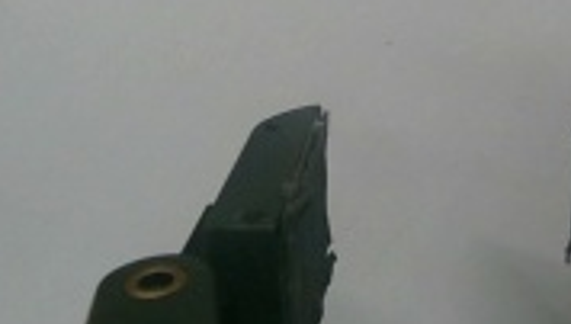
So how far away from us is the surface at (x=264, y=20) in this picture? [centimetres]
18.6 centimetres
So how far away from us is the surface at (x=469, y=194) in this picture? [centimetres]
13.8 centimetres
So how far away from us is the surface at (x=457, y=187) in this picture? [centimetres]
14.0 centimetres
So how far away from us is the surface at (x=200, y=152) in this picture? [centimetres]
16.6 centimetres
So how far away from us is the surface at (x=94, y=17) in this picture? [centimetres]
20.7 centimetres
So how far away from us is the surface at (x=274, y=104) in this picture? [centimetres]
16.8 centimetres
